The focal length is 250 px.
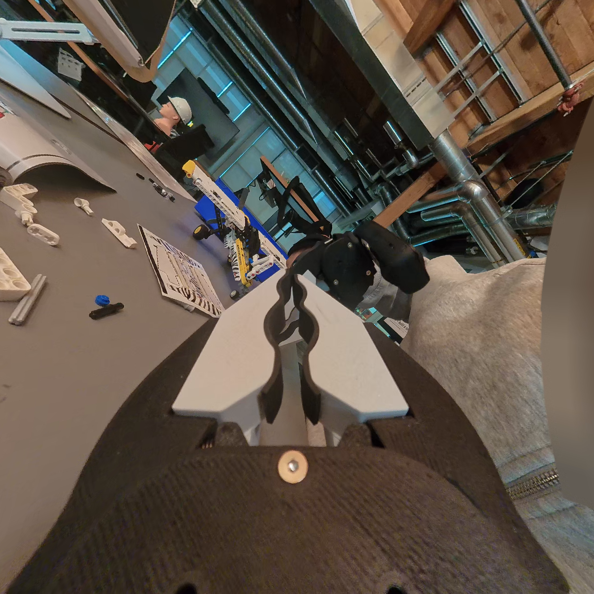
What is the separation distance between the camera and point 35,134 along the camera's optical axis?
0.19 meters

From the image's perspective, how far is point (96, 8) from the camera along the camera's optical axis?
0.29m

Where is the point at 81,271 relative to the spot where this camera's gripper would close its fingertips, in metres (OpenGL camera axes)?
(-0.148, 0.003, -0.018)

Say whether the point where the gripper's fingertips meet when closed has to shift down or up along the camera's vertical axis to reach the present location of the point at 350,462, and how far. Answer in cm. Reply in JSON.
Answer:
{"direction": "down", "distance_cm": 4.8}

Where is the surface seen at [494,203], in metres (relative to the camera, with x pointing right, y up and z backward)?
(1.902, 0.904, -2.399)

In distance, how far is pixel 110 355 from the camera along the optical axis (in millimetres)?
141

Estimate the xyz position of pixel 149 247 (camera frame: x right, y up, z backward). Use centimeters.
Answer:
(-16.7, 5.6, -28.3)

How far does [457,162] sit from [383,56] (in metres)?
1.22

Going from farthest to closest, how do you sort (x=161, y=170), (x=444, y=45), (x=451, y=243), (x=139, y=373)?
(x=451, y=243) > (x=444, y=45) > (x=161, y=170) > (x=139, y=373)

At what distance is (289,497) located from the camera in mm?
46

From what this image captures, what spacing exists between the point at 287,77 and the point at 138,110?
3481 mm

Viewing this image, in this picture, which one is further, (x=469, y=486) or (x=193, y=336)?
(x=193, y=336)

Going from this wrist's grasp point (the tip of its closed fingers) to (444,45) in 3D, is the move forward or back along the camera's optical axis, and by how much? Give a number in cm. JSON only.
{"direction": "forward", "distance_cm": 239.2}

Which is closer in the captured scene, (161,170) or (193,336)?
(193,336)

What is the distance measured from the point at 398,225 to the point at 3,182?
15.243 ft

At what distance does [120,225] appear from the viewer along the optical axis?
0.815 feet

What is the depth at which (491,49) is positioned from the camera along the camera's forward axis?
89.81 inches

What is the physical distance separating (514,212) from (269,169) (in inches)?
99.02

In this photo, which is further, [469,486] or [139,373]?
[139,373]

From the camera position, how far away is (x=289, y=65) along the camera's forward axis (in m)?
4.13

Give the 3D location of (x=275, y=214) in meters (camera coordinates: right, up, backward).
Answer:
(-0.165, 0.645, -1.942)

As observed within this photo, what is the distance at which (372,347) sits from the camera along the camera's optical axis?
8.4 cm

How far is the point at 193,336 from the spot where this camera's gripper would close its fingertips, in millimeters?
80

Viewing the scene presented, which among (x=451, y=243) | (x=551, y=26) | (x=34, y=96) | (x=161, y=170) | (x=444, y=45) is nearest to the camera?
(x=34, y=96)

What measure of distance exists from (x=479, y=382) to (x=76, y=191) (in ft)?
1.43

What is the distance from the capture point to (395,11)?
105.29 inches

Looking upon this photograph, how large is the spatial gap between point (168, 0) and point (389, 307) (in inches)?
23.56
